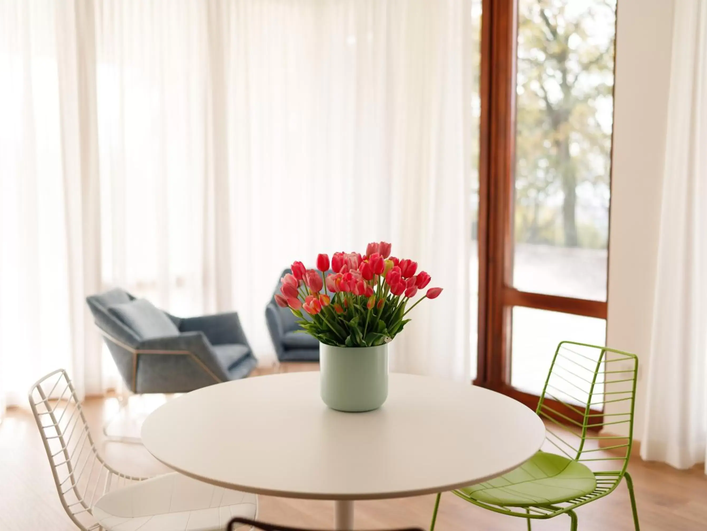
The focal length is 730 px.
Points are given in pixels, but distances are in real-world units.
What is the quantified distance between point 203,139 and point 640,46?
3057 mm

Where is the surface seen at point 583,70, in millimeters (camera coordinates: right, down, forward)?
(1389, -1177, 4413)

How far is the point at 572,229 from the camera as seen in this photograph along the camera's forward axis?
15.0 ft

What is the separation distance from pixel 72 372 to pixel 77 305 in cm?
45

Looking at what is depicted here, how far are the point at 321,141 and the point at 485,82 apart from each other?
1.52 metres

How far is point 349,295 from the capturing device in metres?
2.06

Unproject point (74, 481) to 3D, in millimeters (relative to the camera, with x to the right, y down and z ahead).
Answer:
(-840, 649, 2198)

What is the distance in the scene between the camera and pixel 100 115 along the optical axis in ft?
16.3

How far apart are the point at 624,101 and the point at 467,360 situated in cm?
200

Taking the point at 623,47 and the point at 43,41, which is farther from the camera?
the point at 43,41

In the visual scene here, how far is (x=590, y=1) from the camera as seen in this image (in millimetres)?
4370

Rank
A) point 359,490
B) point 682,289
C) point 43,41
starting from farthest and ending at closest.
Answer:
point 43,41 > point 682,289 > point 359,490

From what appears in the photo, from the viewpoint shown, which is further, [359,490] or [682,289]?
[682,289]

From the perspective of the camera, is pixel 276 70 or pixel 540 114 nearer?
pixel 540 114

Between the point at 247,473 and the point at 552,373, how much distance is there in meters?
3.38

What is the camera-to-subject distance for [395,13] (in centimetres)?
530

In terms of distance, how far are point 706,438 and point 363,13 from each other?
12.2 feet

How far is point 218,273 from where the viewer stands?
18.3ft

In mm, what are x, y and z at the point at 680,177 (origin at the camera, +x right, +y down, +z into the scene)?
(1654, -445, 3698)

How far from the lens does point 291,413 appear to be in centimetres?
219

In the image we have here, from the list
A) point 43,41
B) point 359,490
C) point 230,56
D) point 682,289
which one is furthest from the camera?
point 230,56

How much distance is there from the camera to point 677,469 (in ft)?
12.4

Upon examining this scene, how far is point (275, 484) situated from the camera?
1678 mm
